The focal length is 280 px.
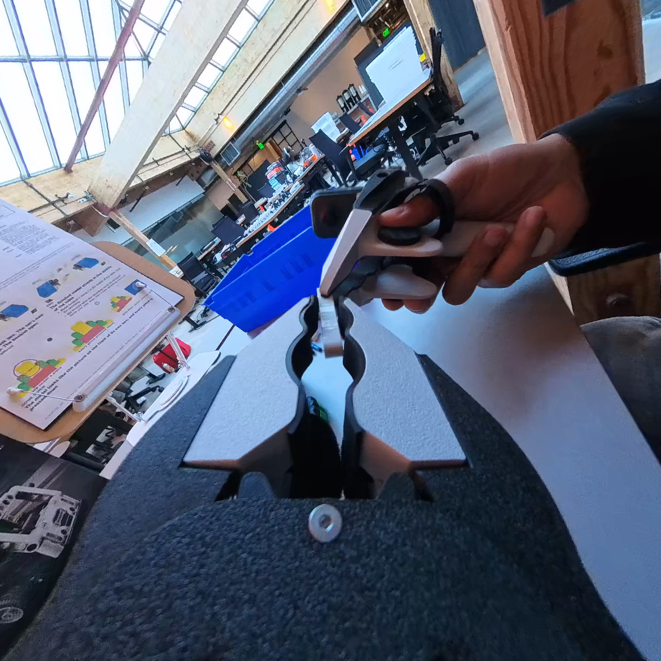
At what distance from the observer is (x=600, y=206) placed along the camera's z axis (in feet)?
0.619

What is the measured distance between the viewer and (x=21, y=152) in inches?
195.67

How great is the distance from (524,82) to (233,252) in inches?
116.51

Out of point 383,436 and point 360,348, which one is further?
point 360,348

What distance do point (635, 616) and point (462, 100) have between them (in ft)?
18.374

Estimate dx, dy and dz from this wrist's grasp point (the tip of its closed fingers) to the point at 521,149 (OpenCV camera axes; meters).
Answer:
(0.125, -0.105, 0.030)

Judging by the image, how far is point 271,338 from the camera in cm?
10.4

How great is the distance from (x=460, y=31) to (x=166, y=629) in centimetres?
717.2

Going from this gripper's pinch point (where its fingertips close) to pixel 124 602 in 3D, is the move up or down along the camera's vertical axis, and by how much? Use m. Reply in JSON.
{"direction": "down", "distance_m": 0.055}

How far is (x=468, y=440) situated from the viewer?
68 mm

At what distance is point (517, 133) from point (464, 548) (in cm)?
86.3

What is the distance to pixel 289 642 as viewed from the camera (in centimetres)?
3.8

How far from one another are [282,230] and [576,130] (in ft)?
1.719

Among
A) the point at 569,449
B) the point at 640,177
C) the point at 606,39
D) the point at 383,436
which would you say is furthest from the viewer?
the point at 606,39

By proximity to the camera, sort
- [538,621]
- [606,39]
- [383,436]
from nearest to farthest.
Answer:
[538,621]
[383,436]
[606,39]

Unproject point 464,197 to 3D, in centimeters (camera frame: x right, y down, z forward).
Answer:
(9.0, -8.9, 18.5)

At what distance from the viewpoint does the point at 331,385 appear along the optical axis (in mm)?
291

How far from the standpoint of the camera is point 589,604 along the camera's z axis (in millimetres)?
44

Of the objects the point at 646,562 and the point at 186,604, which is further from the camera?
the point at 646,562

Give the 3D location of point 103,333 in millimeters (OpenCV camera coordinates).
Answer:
(-386, 5, 472)

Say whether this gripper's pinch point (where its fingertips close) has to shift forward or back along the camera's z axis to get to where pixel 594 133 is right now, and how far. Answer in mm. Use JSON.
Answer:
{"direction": "forward", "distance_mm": 29}

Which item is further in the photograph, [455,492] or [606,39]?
[606,39]

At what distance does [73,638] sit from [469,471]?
7.2cm

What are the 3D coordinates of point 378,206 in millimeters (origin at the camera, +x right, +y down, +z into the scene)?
(30, -78, 174)

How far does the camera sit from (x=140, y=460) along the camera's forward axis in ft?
0.208

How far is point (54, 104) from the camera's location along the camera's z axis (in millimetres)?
4934

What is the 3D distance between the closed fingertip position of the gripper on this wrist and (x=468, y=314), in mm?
150
